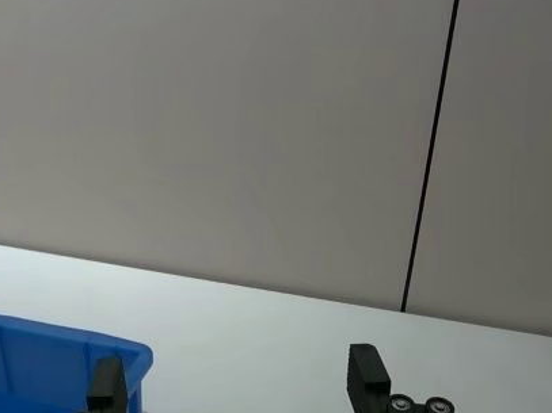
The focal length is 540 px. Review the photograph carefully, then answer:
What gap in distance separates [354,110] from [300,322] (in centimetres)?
21.5

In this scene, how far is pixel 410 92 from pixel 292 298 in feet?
0.788

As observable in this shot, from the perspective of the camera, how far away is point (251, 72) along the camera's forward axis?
527 mm

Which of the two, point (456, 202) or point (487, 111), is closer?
point (487, 111)

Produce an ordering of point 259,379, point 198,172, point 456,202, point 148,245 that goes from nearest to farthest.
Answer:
point 259,379 → point 456,202 → point 198,172 → point 148,245

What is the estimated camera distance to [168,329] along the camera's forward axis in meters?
0.512

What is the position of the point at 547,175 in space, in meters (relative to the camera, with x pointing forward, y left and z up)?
(0.503, -0.241, 0.027)

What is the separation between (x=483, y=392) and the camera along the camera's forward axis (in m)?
0.461

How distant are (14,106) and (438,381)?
52.8cm

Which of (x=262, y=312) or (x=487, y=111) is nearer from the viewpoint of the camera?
(x=487, y=111)

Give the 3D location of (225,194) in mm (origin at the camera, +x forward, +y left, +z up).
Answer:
(576, 55, 13)

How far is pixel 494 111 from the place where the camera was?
494 millimetres

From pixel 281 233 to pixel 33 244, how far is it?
321 mm

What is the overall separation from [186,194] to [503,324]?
356mm

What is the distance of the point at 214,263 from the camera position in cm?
60.8

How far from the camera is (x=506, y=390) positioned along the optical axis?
1.525ft

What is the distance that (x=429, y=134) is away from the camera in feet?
1.682

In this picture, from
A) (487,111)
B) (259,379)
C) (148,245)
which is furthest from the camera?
(148,245)

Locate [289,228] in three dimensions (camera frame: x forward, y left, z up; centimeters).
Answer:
(57.5, -1.3, -2.4)

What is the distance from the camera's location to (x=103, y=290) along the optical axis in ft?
1.868

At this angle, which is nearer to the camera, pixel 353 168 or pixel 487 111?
pixel 487 111

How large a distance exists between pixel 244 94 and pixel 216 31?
65mm

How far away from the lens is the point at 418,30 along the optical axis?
48.5cm
